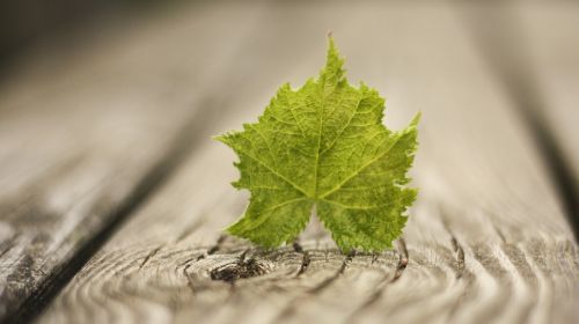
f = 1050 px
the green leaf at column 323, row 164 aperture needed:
5.8cm
